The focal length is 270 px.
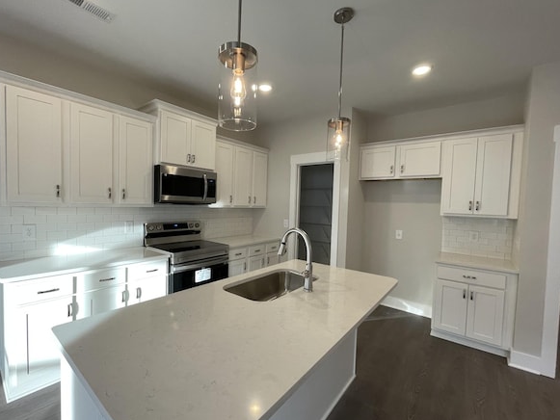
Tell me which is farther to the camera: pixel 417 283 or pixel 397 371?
pixel 417 283

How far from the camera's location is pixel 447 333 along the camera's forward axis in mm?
3032

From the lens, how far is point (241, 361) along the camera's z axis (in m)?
0.92

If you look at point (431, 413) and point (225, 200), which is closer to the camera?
point (431, 413)

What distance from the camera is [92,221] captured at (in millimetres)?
2625

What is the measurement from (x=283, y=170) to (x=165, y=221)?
188cm

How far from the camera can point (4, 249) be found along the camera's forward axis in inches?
83.6

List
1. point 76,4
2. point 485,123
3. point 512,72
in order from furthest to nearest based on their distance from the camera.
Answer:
1. point 485,123
2. point 512,72
3. point 76,4

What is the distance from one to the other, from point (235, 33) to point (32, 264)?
2430 millimetres

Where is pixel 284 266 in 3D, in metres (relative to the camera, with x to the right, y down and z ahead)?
(0.04, 0.46, 2.22)

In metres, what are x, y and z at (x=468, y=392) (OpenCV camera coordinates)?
(1.49, 1.45, 2.18)

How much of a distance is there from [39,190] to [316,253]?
12.5ft

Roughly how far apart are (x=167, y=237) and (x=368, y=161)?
2782 millimetres

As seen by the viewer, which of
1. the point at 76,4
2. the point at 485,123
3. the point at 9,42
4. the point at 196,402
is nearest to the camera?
the point at 196,402

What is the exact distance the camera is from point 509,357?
2624 mm

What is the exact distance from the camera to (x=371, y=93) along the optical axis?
3134 mm

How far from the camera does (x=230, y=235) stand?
417 centimetres

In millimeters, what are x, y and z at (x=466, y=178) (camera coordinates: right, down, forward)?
(2045, -341, 3070)

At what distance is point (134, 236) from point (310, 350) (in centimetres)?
264

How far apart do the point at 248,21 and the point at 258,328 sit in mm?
1996

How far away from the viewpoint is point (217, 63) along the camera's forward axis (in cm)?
253

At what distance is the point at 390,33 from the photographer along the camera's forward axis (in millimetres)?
2057

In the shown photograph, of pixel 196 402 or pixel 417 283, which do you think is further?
pixel 417 283
